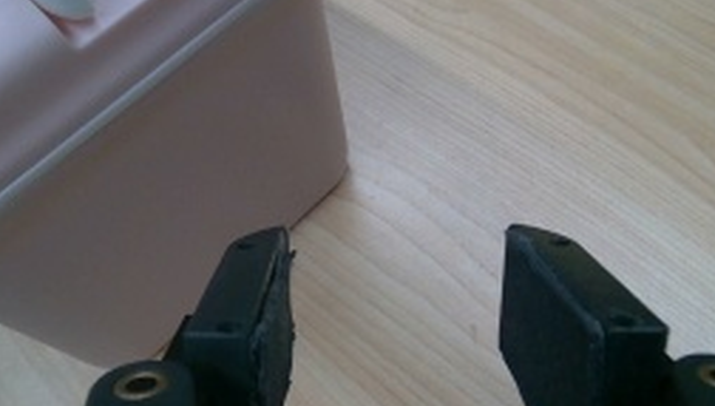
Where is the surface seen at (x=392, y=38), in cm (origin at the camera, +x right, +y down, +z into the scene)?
(1.9, -8.7, 33.0)

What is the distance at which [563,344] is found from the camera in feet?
0.26

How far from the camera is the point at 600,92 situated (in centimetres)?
29.9

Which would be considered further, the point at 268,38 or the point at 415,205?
the point at 415,205

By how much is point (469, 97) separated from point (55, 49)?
8.10 inches

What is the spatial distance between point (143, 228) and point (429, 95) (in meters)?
0.17

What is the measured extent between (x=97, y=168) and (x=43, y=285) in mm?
43

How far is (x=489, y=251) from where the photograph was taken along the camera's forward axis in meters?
0.27

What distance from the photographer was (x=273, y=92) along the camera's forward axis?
0.21 m

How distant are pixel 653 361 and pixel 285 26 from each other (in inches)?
5.92

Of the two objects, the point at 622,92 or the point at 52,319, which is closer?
the point at 52,319

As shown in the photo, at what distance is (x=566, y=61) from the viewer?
0.31 m

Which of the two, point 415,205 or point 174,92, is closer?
point 174,92

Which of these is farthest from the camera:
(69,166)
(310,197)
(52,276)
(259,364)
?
(310,197)

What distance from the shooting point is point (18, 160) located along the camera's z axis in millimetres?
148

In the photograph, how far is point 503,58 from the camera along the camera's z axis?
1.035 feet

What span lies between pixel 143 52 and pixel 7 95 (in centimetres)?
3.4

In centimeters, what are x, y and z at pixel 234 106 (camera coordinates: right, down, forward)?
(-3.9, -3.0, 19.5)

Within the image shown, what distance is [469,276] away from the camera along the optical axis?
0.26m

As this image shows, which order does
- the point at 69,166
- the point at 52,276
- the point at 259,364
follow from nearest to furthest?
the point at 259,364 < the point at 69,166 < the point at 52,276

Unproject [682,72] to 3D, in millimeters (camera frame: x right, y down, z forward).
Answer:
(156, -62, 300)

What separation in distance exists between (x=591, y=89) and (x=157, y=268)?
21.6 cm

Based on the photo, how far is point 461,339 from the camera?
0.823 feet
